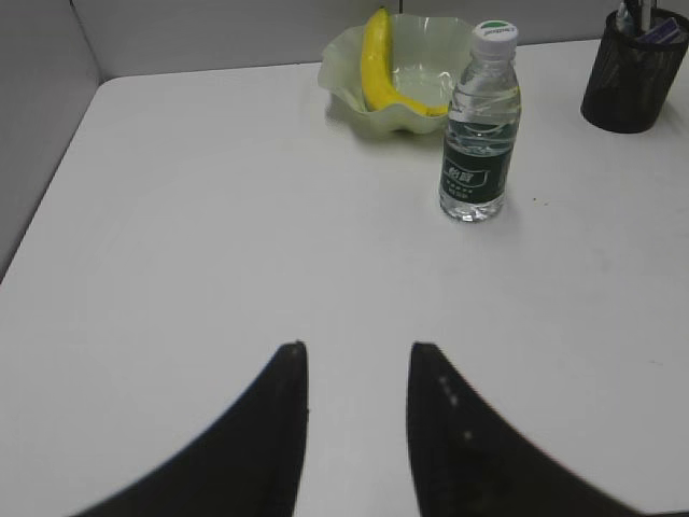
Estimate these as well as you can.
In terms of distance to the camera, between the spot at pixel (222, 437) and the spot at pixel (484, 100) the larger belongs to the spot at pixel (484, 100).
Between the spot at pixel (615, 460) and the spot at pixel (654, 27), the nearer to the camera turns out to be the spot at pixel (615, 460).
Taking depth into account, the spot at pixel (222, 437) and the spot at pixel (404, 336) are 33.7 cm apart.
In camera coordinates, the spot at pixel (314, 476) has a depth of 33.9 cm.
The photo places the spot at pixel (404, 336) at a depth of 40.7 cm.
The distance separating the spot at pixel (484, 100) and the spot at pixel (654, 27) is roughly 26.9 cm.
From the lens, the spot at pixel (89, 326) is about 43.0 cm away.
